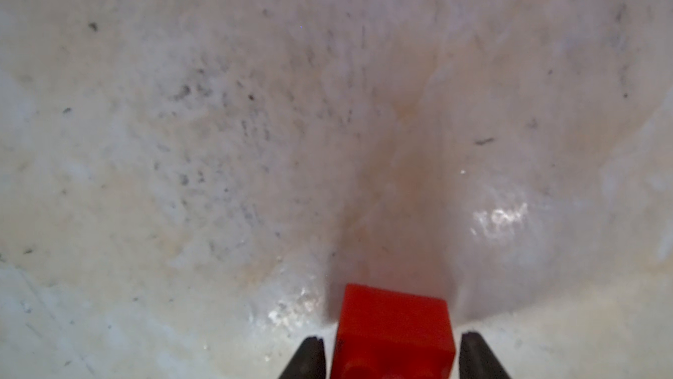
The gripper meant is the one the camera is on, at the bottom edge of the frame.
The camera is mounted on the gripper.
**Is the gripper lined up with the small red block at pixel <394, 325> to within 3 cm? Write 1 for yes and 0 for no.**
1

